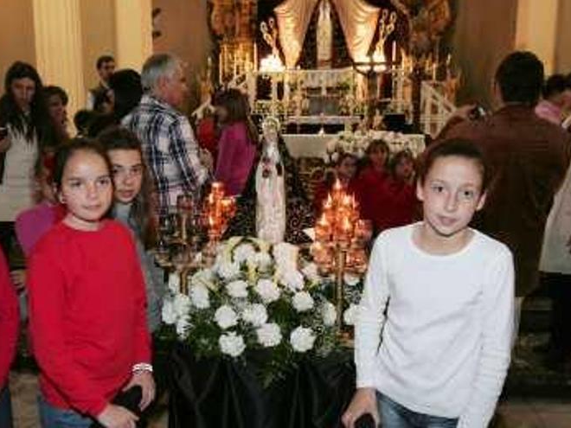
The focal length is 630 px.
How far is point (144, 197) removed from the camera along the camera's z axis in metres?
2.44

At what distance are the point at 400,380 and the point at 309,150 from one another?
7.27 m

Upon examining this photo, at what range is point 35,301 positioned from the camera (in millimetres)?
1777

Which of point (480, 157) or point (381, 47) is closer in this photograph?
point (480, 157)

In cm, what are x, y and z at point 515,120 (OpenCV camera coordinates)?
(103, -42, 285)

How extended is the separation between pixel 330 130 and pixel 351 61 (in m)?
4.98

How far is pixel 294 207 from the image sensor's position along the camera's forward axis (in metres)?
5.72

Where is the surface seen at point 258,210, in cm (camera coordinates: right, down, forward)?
(-19, -2, 430)

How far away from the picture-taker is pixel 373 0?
16.2 m

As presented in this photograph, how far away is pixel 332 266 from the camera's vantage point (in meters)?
2.56

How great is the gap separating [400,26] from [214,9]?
15.3 ft

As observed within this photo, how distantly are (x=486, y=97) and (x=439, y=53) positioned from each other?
3.02 metres

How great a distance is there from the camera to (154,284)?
8.43ft

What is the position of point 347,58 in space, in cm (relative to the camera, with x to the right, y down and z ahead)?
(158, -398, 1610)

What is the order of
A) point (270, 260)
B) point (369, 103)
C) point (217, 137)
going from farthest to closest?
point (369, 103) > point (217, 137) > point (270, 260)

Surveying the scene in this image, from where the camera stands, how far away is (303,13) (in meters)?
16.0

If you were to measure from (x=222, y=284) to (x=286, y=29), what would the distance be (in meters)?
14.3

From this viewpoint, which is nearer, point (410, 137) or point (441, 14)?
point (410, 137)

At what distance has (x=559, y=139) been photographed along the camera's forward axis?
9.40 ft

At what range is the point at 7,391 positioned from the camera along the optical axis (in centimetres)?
217

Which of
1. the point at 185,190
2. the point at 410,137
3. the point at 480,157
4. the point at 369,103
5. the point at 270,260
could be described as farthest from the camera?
the point at 369,103

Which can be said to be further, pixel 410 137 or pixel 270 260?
pixel 410 137

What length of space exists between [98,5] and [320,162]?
361 cm
